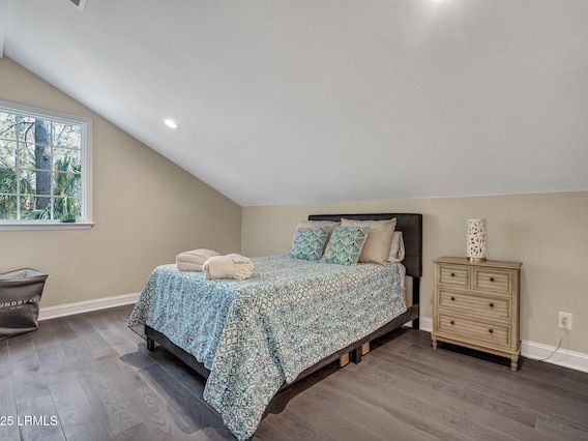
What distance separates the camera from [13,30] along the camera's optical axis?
2712 mm

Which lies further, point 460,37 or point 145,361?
point 145,361

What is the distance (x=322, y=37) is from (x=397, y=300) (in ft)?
7.09

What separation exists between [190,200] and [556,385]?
14.3 feet

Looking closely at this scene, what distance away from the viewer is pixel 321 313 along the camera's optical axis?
2057mm

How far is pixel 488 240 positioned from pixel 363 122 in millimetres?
1481

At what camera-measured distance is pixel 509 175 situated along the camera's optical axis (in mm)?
2313

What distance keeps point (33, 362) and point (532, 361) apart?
3.74 meters

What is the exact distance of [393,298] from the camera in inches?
107

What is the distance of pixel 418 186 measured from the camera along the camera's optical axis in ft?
9.46

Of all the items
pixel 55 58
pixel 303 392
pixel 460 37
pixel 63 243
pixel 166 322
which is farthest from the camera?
pixel 63 243

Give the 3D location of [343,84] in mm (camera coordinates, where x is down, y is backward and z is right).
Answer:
(-913, -2060, 333)

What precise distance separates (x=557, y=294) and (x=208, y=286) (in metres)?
2.55

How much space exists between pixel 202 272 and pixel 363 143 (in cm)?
165

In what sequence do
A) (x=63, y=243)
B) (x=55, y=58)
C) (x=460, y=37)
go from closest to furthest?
1. (x=460, y=37)
2. (x=55, y=58)
3. (x=63, y=243)

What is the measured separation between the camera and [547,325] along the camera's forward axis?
230cm

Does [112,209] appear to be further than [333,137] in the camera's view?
Yes

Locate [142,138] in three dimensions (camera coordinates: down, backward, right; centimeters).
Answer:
(-103, -394, -188)

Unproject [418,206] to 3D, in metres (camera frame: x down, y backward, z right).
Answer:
(-0.14, -3.05, 1.25)

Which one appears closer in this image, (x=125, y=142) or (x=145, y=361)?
(x=145, y=361)

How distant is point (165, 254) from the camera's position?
4.31 m

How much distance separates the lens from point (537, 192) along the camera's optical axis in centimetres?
234

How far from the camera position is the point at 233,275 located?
2.07 metres
